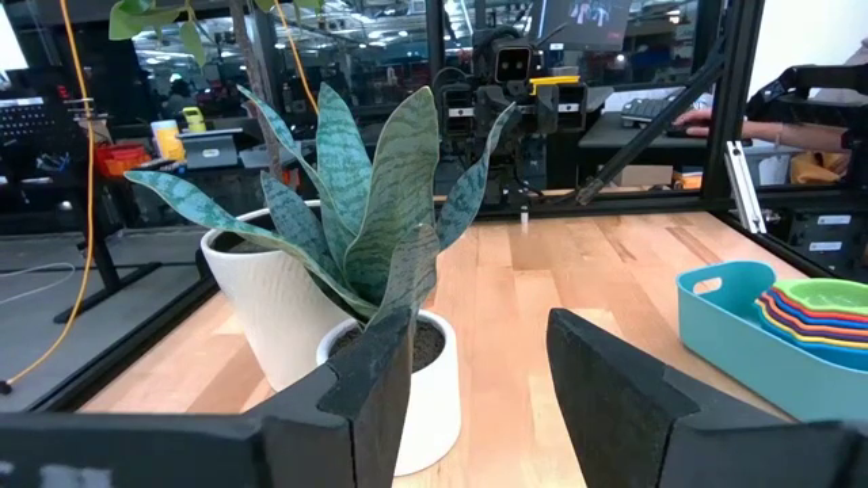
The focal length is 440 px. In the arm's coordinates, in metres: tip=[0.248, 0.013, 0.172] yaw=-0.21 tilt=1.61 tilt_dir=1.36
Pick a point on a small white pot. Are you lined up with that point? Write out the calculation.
Small white pot: pixel (431, 422)
Spot straight below the gripper: below the picture
Gap right in the picture ~ -0.022 m
Gap up in the picture ~ 0.132 m
Picture right, in the arm's axes = (cos(yaw), sin(yaw)) = (cos(-0.21), sin(-0.21)) = (0.978, -0.208)
Picture up, in the arm's axes = (-sin(yaw), cos(yaw)) = (0.208, 0.978)
Move = gap right * picture right + gap up * picture up = -0.022 * (0.978, -0.208) + 0.132 * (0.208, 0.978) = (0.006, 0.134) m
Target = tip + move = (0.248, 0.013) + (0.006, 0.134) = (0.254, 0.147) m
Distance to move = sqrt(0.006**2 + 0.134**2) = 0.134 m
Lined up (within 0.02 m)? 0.134 >= 0.02, so no
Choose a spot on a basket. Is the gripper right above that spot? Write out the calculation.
Basket: pixel (815, 388)
Spot straight below the gripper: below the picture
Gap right in the picture ~ 0.220 m
Gap up in the picture ~ 0.136 m
Picture right, in the arm's axes = (cos(yaw), sin(yaw)) = (cos(-0.21), sin(-0.21)) = (0.978, -0.208)
Picture up, in the arm's axes = (-sin(yaw), cos(yaw)) = (0.208, 0.978)
Move = gap right * picture right + gap up * picture up = 0.220 * (0.978, -0.208) + 0.136 * (0.208, 0.978) = (0.243, 0.087) m
Target = tip + move = (0.248, 0.013) + (0.243, 0.087) = (0.491, 0.100) m
Distance to move = sqrt(0.243**2 + 0.087**2) = 0.258 m
Lined up (within 0.02 m)? 0.258 >= 0.02, so no
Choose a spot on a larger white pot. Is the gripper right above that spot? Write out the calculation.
Larger white pot: pixel (288, 313)
Spot straight below the gripper: below the picture
Gap right in the picture ~ -0.125 m
Gap up in the picture ~ 0.191 m
Picture right, in the arm's axes = (cos(yaw), sin(yaw)) = (cos(-0.21), sin(-0.21)) = (0.978, -0.208)
Picture up, in the arm's axes = (-sin(yaw), cos(yaw)) = (0.208, 0.978)
Move = gap right * picture right + gap up * picture up = -0.125 * (0.978, -0.208) + 0.191 * (0.208, 0.978) = (-0.083, 0.213) m
Target = tip + move = (0.248, 0.013) + (-0.083, 0.213) = (0.165, 0.226) m
Distance to move = sqrt((-0.083)**2 + 0.213**2) = 0.229 m
Lined up (within 0.02 m)? 0.229 >= 0.02, so no
